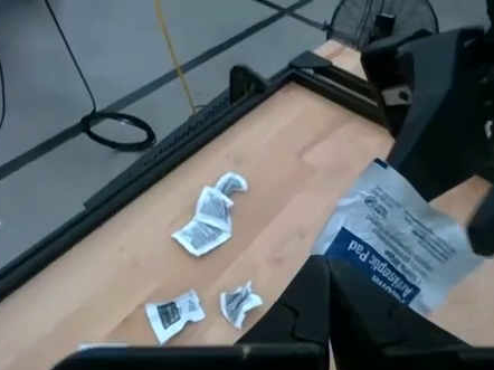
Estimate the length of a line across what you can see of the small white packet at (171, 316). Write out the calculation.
Actual span ≈ 5.2 cm
Endpoints: (151, 325), (199, 304)
Span in pixels = sqrt((199 - 151)^2 + (325 - 304)^2) = 52 px
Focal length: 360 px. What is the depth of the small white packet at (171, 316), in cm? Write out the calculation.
Distance from the camera = focal length * actual span / span in pixels = 360 * 5.2 / 52 = 36.0 cm
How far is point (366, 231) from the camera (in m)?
0.118
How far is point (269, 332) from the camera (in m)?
0.062
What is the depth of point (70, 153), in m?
1.562
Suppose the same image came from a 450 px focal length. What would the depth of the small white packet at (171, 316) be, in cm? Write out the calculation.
Distance from the camera = focal length * actual span / span in pixels = 450 * 5.2 / 52 = 45.0 cm
